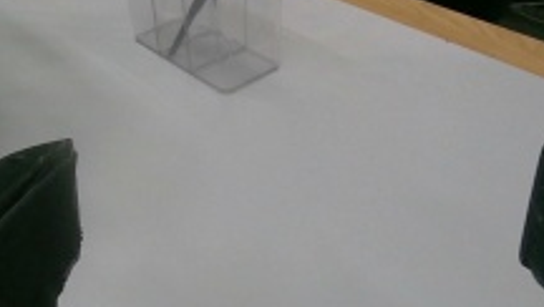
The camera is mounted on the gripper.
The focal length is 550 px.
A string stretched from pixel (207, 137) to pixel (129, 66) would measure 12 centimeters.
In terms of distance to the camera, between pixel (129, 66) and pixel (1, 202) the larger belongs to pixel (129, 66).
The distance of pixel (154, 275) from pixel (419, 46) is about 30 centimeters.
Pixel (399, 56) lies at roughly 44 centimeters from the camera.
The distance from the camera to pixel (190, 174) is 33 centimeters.
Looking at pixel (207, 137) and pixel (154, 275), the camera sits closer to pixel (154, 275).
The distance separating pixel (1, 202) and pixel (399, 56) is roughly 40 centimeters.
